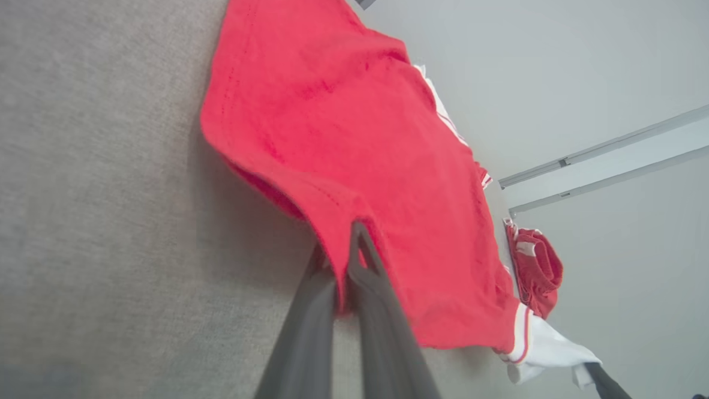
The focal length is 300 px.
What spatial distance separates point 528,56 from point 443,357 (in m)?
0.80

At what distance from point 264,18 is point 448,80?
0.76 m

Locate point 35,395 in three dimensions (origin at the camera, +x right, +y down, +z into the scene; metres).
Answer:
(-0.098, 0.061, 0.084)

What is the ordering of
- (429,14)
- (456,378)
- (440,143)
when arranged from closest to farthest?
(456,378)
(440,143)
(429,14)

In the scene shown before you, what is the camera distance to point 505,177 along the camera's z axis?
1.26 metres

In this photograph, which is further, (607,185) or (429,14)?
(607,185)

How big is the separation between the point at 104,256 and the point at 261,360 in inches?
3.24

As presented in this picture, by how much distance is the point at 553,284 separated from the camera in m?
0.47

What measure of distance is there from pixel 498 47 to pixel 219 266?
33.31 inches

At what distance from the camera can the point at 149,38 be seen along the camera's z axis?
0.13 meters

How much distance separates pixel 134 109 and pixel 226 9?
0.312 ft

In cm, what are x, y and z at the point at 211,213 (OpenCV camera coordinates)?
(-6.6, 0.7, 13.4)

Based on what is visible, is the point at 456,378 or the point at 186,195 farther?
the point at 456,378

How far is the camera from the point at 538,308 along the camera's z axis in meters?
0.48

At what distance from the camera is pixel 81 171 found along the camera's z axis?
10.2 centimetres

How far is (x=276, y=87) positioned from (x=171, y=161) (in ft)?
0.26

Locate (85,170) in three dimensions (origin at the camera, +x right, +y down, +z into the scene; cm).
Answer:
(-9.8, -1.0, 10.3)

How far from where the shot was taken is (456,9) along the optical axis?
0.66 m

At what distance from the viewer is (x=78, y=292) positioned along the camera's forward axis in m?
0.10

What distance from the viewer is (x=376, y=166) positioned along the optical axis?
23.7cm

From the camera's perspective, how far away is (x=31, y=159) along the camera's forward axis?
9.2 cm

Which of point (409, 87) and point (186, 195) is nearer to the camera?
point (186, 195)

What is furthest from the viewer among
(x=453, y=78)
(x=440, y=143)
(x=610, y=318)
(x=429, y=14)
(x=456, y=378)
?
(x=610, y=318)
